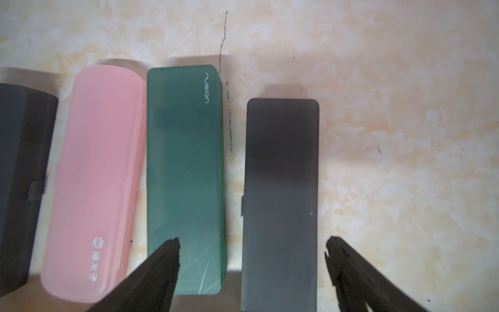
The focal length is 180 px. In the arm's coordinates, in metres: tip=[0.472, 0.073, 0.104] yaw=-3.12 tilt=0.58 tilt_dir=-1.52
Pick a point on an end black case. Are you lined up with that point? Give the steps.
End black case: pixel (281, 173)
Where the gripper would land: (257, 222)
Offset right in the picture ≈ 0.022 m
Offset up in the picture ≈ 0.043 m
Picture right, in the arm's axes = (cos(yaw), sin(yaw)) = (cos(-3.12), sin(-3.12)) = (-1.000, -0.022)
Picture up, in the arm's axes = (-sin(yaw), cos(yaw)) = (0.022, -1.000)
Move = offset right × picture right + offset up × picture up = 0.022 × (-1.000, -0.022) + 0.043 × (0.022, -1.000) = (-0.021, -0.043) m
Goal = tip + move = (0.472, 0.073) + (-0.021, -0.043) = (0.451, 0.030) m
Distance to move = √((-0.021)² + (-0.043)²) = 0.048 m
Lined up (within 0.02 m)? 0.048 ≥ 0.02, so no
